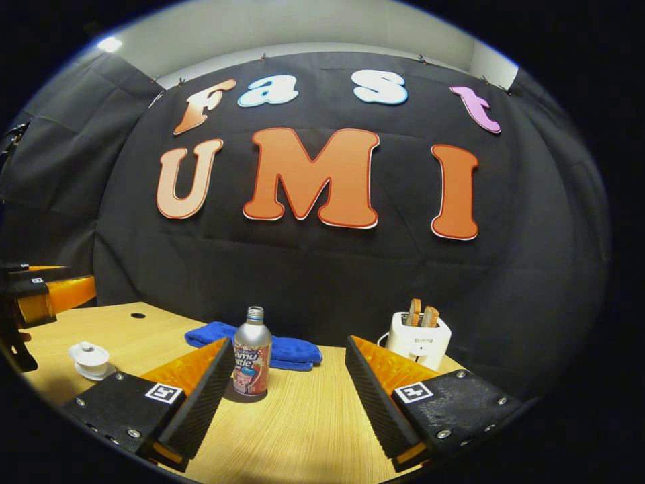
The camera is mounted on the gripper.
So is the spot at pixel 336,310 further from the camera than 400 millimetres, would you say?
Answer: Yes
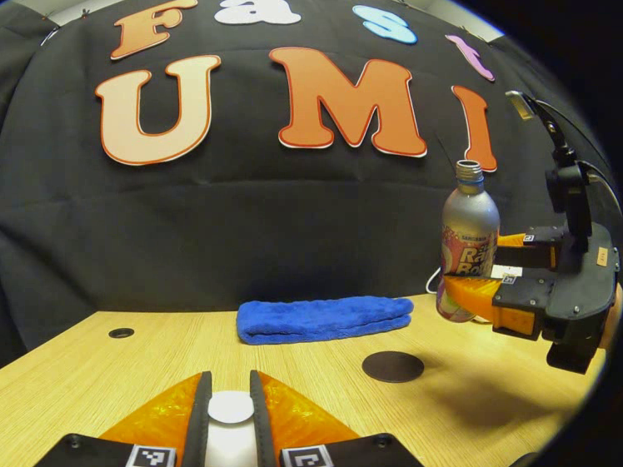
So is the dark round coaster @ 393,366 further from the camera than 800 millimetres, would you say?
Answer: No
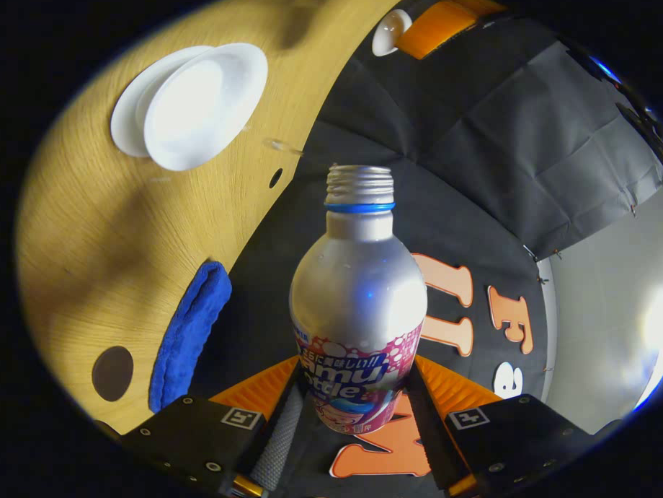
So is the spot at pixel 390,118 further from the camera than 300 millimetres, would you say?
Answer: Yes
